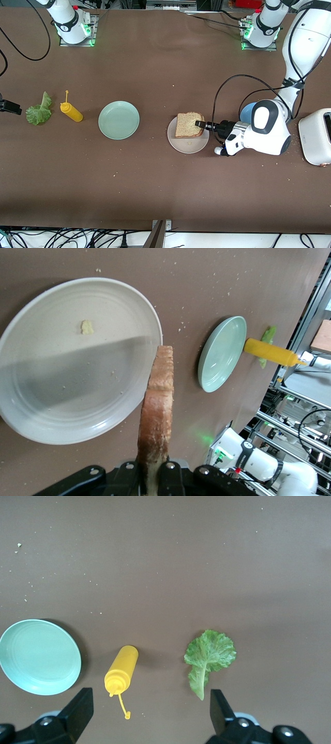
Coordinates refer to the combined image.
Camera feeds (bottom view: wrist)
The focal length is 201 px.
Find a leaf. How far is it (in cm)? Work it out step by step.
Location: (209, 658)
Edge pixels: (189, 681), (225, 634)
Size in pixels = √((225 - 189)² + (681 - 634)²) = 59 px
Actual size ≈ 14.5 cm
Distance from the camera = focal length × actual size / size in pixels = 201 × 14.5 / 59 = 49.4 cm
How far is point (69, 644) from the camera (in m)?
0.49
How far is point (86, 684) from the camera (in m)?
0.52
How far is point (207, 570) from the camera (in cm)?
45.0
